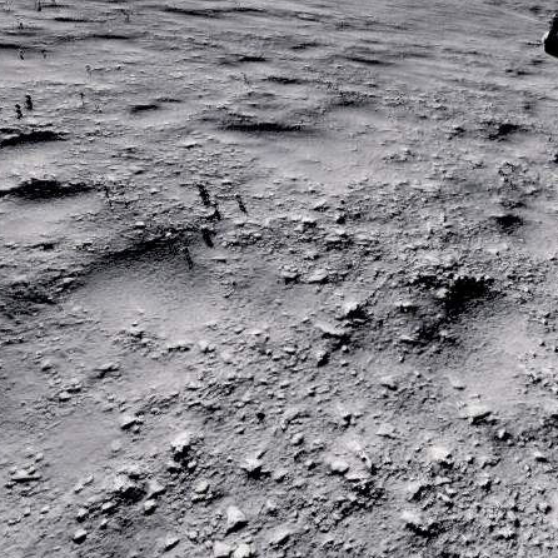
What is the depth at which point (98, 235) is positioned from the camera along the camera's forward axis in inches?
117

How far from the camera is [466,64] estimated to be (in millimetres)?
8637

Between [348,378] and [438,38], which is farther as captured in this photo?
[438,38]

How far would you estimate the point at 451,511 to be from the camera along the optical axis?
1610 mm

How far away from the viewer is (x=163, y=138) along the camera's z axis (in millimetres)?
4357

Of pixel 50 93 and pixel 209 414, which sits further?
pixel 50 93

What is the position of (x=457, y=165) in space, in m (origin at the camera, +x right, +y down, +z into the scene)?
(2.00, -1.24, 4.49)

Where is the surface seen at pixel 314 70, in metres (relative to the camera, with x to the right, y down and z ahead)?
(0.61, -3.32, 6.86)

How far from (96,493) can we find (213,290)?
4.33 feet

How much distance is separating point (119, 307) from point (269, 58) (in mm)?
6066

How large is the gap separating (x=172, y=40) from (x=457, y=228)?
20.1ft

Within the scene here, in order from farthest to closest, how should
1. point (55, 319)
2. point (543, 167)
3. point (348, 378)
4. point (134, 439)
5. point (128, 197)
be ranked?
point (543, 167), point (128, 197), point (55, 319), point (348, 378), point (134, 439)

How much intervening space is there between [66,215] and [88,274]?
73 centimetres

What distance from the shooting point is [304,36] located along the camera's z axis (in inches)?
342

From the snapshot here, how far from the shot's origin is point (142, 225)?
3106 millimetres

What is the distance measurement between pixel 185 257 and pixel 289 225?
88 cm

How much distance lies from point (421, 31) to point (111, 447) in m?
12.4

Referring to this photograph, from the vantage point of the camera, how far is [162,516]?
1.55 m

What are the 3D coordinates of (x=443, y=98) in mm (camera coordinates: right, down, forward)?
(2606, -2798, 6472)

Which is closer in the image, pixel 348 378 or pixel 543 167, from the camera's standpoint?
pixel 348 378

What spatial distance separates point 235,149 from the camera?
430 cm

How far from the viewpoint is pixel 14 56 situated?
231 inches

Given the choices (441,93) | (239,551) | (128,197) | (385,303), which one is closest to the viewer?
(239,551)
